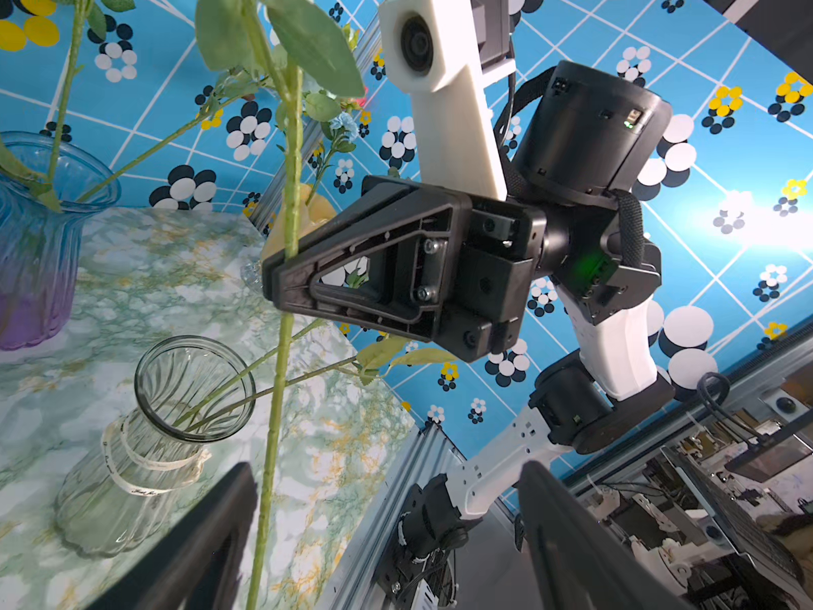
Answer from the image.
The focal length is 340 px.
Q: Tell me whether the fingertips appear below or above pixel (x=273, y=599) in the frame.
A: above
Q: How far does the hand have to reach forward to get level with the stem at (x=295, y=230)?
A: around 0.058 metres
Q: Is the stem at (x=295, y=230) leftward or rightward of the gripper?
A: left
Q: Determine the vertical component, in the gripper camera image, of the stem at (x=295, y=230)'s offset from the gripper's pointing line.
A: up 0.049 metres
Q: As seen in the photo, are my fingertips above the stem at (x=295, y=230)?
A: no
